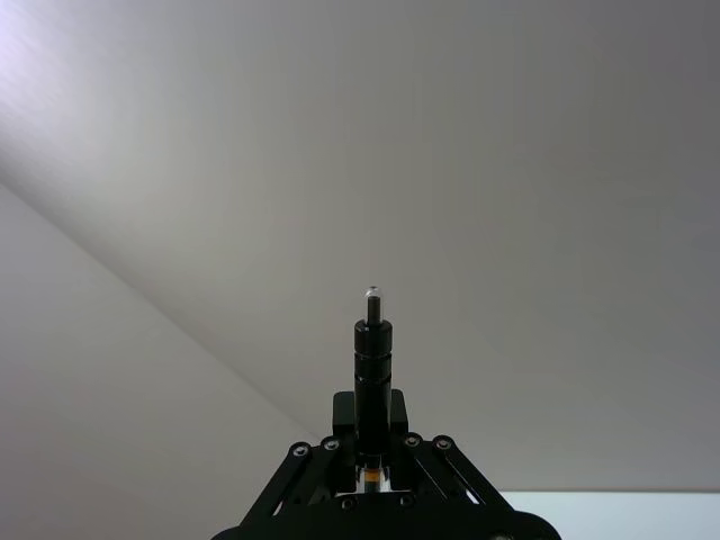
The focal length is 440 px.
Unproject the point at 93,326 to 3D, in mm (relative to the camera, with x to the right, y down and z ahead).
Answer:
(-479, 103, 804)

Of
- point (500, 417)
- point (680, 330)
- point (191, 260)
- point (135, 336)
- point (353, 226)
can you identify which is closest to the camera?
point (680, 330)

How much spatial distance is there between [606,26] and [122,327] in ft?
2.843

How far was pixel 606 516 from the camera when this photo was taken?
0.451 meters

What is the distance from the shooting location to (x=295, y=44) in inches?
11.19

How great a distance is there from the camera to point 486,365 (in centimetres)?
41.8

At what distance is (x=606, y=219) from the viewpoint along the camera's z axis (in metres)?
0.251

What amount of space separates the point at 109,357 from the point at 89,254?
0.197m

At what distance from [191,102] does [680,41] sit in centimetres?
34.9

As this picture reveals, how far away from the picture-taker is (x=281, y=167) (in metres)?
0.377

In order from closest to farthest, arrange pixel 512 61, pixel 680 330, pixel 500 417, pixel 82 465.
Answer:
pixel 512 61, pixel 680 330, pixel 500 417, pixel 82 465

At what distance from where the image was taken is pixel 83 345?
31.01 inches

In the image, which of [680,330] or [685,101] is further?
[680,330]

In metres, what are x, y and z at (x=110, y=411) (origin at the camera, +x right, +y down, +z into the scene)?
(-0.434, 0.250, 0.778)

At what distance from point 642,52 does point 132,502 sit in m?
0.899

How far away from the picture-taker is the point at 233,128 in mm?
378

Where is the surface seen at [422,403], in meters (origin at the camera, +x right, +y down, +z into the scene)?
(0.082, 0.164, 0.546)

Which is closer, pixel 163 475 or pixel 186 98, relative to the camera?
pixel 186 98

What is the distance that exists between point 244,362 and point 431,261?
55.6 cm

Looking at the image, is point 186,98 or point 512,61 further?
point 186,98

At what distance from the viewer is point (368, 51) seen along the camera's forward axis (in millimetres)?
257

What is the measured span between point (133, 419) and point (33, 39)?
0.610 m

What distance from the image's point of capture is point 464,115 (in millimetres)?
252
